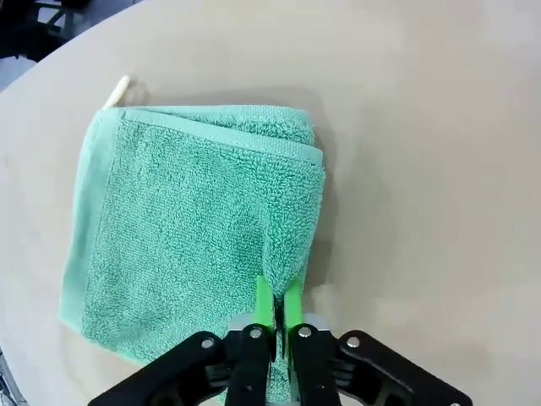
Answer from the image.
Operator: Would you say the surface at (255, 329) or the surface at (427, 128) is farther from the camera?
Robot: surface at (427, 128)
Operator: Between the surface at (22, 298) and the surface at (438, 296), which is further from where the shot was taken?
Robot: surface at (22, 298)
Operator: From the camera, how far is the surface at (236, 207) in centimeters?
Robot: 14.5
